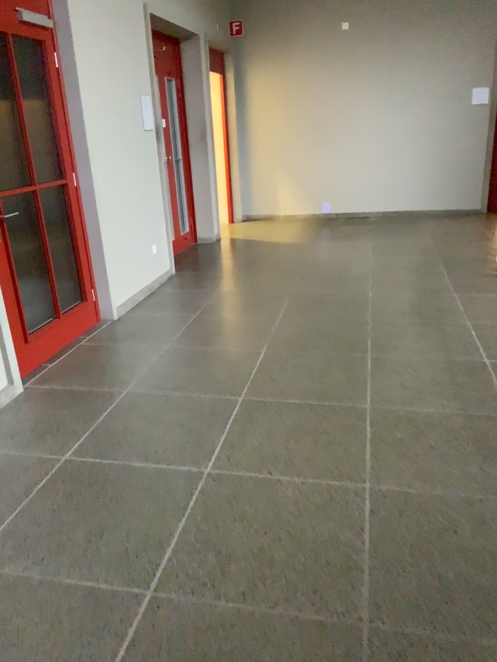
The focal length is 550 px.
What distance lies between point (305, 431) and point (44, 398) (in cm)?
151

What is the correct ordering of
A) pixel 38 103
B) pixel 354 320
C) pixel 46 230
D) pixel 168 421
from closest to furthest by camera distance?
1. pixel 168 421
2. pixel 38 103
3. pixel 46 230
4. pixel 354 320

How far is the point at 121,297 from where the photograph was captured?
457 cm

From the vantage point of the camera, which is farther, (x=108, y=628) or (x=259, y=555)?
(x=259, y=555)

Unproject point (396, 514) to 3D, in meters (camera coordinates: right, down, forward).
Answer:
(0.57, 0.73, 2.09)

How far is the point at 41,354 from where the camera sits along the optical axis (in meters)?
3.56

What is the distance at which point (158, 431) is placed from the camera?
2.73 m

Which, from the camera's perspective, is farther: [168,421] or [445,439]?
[168,421]

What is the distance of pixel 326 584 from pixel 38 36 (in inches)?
139

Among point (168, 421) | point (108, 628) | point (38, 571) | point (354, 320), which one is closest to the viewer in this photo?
point (108, 628)

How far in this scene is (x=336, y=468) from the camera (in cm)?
238

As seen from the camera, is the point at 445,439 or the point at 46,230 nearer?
the point at 445,439

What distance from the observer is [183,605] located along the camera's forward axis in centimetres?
173

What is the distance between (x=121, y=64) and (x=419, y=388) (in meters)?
3.46

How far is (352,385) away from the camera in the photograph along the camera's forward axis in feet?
10.2

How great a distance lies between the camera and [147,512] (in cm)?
216

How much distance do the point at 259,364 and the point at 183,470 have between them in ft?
3.75

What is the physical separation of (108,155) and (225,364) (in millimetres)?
2004

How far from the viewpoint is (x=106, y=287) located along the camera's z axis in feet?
14.0

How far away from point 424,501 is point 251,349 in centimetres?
175

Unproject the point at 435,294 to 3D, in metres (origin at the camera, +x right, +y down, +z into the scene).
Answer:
(1.58, -0.24, 4.61)

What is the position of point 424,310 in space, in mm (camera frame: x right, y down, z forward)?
(1375, -104, 4254)

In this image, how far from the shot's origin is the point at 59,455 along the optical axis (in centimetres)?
257
